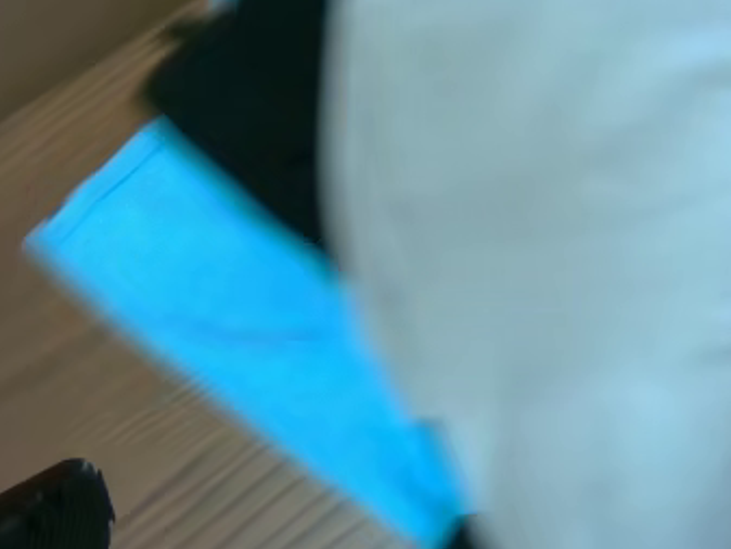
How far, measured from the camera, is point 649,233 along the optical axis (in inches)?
11.31

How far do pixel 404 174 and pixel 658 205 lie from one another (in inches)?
4.45

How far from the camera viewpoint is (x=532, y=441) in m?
0.277

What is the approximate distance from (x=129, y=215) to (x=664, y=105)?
0.279m

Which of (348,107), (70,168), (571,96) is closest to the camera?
(571,96)

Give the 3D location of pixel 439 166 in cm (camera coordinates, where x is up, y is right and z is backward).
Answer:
(4.9, 3.4, -31.7)

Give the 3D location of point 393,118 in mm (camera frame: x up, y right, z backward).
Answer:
(74, 14, -330)

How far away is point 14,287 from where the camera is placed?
39.9 cm

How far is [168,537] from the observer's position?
32.5 cm

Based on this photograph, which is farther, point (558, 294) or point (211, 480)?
point (211, 480)

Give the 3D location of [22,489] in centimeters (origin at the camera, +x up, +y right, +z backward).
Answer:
(-2.5, -3.9, -8.6)

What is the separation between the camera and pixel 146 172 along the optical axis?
0.396 metres

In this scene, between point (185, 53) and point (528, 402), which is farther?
point (185, 53)

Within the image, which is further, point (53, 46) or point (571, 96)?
point (53, 46)

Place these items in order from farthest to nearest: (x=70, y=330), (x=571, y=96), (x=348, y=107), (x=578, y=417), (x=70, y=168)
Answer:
(x=70, y=168), (x=70, y=330), (x=348, y=107), (x=571, y=96), (x=578, y=417)

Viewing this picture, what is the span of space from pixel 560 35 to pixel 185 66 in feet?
0.676

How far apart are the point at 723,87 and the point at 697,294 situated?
0.100 meters

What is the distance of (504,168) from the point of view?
31.1 cm

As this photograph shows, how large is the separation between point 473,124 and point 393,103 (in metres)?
0.041

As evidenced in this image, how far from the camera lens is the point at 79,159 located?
0.417 meters

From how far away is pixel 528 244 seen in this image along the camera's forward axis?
0.300 m

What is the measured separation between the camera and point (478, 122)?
31.9 centimetres

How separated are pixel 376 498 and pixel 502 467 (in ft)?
0.185
